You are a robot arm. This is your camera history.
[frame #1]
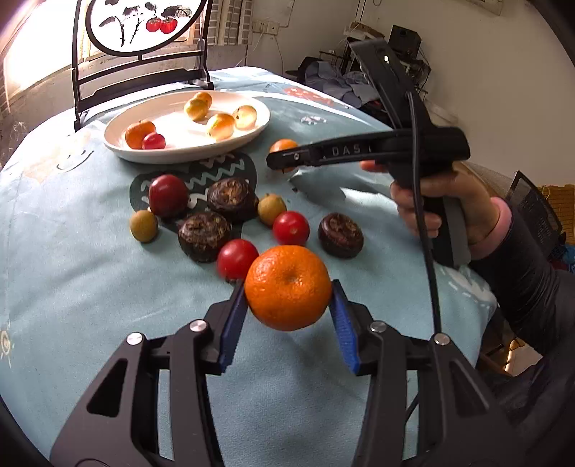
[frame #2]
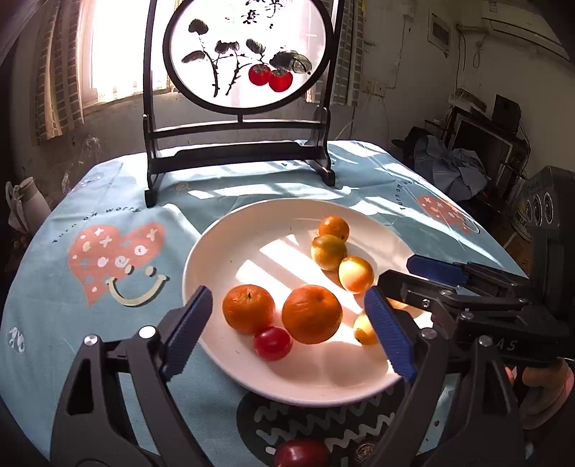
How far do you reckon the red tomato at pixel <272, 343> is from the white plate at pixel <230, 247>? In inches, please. 5.0
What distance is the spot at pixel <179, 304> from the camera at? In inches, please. 7.7
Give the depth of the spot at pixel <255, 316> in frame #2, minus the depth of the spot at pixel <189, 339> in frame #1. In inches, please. 3.9
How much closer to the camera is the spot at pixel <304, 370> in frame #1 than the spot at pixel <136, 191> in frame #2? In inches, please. 8.9
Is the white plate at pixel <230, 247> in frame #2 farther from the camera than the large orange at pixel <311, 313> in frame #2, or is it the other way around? white plate
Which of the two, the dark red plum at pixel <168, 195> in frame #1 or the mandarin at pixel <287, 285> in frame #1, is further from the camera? dark red plum
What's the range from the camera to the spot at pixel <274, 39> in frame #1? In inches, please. 39.7
